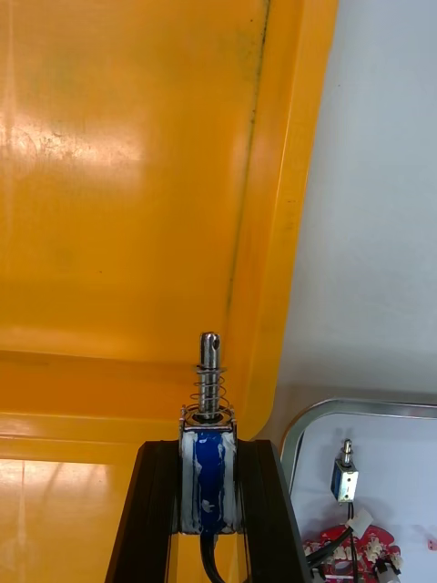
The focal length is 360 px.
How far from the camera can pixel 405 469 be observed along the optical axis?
299 mm

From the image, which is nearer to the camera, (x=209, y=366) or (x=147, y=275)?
(x=209, y=366)

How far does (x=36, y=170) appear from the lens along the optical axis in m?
0.228

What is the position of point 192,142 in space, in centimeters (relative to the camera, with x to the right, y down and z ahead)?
(-1.1, -9.1, 23.3)

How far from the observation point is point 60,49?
0.215 metres

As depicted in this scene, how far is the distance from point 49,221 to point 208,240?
0.107 meters

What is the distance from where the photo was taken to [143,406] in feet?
0.693

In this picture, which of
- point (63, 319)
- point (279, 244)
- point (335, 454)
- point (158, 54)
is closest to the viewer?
point (279, 244)

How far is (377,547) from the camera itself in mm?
294

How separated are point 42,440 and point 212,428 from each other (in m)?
0.147

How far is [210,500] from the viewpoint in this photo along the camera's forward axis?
9.1 cm

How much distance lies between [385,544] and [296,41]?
376mm

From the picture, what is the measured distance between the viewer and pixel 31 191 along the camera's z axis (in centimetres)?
23.0

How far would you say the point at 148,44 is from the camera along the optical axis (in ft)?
0.718

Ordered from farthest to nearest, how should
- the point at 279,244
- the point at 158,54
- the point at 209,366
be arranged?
the point at 158,54
the point at 279,244
the point at 209,366

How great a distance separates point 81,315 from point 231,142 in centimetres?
15.6

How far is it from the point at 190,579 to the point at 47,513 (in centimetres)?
13.3

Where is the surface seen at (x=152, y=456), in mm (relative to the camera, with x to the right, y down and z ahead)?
(-15, 46, 93)

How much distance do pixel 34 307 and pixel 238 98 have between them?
0.196 meters

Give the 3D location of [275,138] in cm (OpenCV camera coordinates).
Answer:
(3.5, -7.6, 18.8)

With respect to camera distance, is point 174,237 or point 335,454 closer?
point 174,237

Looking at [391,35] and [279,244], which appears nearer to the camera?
[279,244]

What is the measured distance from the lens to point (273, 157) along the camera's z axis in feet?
0.621
